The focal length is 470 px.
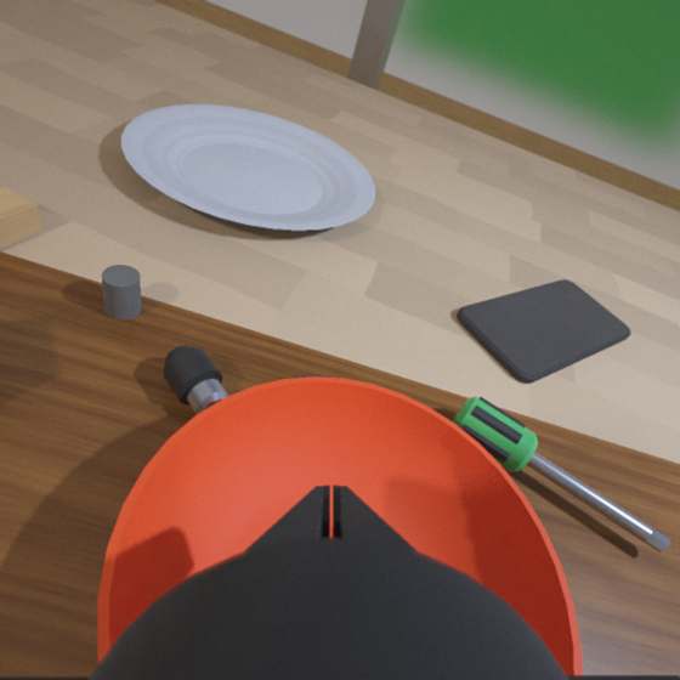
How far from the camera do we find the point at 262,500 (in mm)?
212

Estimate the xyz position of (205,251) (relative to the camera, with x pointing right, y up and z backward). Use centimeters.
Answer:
(-9.7, 6.3, -34.2)

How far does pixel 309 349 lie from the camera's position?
0.297 metres

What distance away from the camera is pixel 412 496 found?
22.8 cm

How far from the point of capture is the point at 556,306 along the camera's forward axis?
405 millimetres

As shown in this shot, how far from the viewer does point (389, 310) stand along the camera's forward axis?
1.154ft

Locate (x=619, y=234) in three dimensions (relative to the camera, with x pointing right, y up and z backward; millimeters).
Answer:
(346, 130, -588)

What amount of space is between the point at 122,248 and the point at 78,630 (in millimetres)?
231

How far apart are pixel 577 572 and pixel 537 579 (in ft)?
0.208

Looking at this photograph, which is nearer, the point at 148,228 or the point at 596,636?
the point at 596,636

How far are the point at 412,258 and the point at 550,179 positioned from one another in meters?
0.378

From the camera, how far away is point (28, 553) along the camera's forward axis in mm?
180

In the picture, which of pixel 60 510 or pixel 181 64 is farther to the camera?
pixel 181 64

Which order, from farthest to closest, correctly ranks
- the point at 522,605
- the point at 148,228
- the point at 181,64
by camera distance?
the point at 181,64 → the point at 148,228 → the point at 522,605

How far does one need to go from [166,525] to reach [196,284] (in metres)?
0.176

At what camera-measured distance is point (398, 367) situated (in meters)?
0.311

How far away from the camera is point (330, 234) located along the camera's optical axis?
0.404 m

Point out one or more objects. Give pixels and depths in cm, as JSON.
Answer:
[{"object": "bowl", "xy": [321, 445], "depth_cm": 23.0}, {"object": "plug", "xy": [193, 378], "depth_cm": 23.0}, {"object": "phone", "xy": [542, 328], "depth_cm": 37.5}, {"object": "cap", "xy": [122, 292], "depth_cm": 25.8}, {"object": "screwdriver", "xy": [521, 452], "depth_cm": 25.3}, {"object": "plate", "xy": [248, 166], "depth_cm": 44.2}]
